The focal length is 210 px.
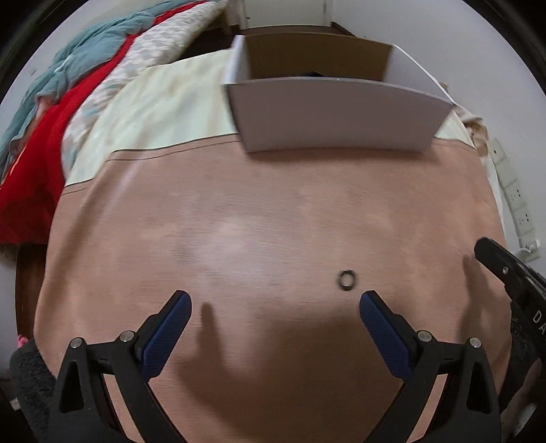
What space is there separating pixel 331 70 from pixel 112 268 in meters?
0.31

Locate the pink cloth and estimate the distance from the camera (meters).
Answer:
(256, 222), 0.148 meters

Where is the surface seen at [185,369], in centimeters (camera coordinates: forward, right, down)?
(11.4, -6.3, 9.7)

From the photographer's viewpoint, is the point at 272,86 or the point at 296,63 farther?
the point at 296,63

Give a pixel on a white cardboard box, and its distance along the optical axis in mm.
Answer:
[336, 116], 132 mm

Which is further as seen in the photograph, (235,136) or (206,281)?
(235,136)

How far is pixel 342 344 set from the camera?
0.380ft

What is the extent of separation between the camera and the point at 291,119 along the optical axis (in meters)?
0.14

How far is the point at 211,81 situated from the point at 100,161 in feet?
0.58

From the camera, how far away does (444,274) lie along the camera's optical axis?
124mm

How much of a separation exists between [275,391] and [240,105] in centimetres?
19.0

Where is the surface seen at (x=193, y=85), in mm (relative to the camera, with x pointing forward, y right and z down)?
(213, -107, -193)

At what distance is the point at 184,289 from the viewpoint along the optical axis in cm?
13.3

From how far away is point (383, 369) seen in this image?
106mm

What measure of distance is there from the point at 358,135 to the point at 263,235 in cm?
11.3

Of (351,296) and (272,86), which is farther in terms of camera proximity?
(351,296)

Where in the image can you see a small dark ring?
(346, 280)

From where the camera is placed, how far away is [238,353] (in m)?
0.12

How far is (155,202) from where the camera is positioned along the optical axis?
15.9 cm

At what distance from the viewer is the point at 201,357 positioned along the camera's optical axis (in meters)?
0.12
